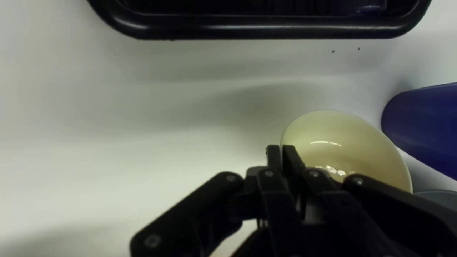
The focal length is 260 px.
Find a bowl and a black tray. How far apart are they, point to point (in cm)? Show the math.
Bowl: at (342, 142), depth: about 18.6 cm
Black tray: at (264, 32), depth: about 17.4 cm
Difference in the image plane: about 9.3 cm
Depth difference = 18.6 - 17.4 = 1.2 cm
Straight-line distance = sqrt(difference in the image plane^2 + depth difference^2) = sqrt(9.3^2 + 1.2^2) = 9.4 cm
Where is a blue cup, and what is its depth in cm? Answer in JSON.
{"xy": [425, 125], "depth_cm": 18.9}
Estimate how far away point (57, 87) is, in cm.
17.7
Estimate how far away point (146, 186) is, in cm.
20.5
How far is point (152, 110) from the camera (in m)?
0.19
